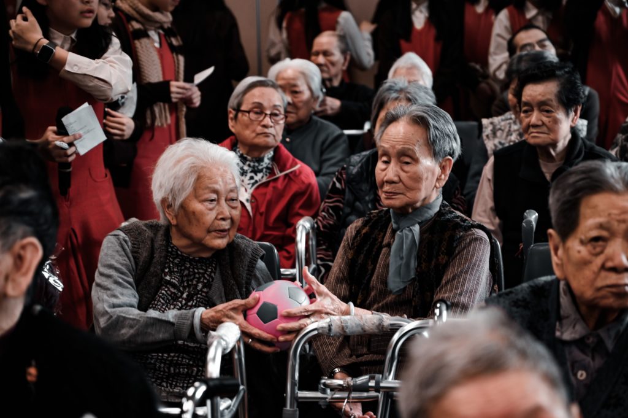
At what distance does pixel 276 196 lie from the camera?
3.90 meters

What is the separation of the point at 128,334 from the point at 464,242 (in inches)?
41.9

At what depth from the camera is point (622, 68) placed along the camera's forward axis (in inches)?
217

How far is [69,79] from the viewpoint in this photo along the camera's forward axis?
340cm

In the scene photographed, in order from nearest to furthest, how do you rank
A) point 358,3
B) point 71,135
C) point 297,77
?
point 71,135, point 297,77, point 358,3

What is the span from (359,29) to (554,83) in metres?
2.95

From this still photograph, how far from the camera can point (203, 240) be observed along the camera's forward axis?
2.72 m

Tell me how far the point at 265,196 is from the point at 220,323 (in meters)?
1.47

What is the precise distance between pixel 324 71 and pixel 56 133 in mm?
2624

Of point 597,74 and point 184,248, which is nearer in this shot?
point 184,248

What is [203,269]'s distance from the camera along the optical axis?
2746 mm

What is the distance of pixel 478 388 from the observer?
3.66 feet

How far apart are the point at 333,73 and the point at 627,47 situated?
75.2 inches

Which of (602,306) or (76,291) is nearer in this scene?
(602,306)

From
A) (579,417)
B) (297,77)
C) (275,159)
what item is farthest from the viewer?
(297,77)

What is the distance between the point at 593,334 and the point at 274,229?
7.18ft

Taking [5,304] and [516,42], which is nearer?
[5,304]

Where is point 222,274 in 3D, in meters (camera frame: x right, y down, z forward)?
(-0.30, 0.21, 2.73)

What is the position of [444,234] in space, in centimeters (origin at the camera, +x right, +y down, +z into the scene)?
(42, 8, 271)

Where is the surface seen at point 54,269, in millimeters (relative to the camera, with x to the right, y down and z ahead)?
(-861, 199, 2809)

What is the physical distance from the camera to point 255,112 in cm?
397

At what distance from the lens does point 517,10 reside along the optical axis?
5.86m

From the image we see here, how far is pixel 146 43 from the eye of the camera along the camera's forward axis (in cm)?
429
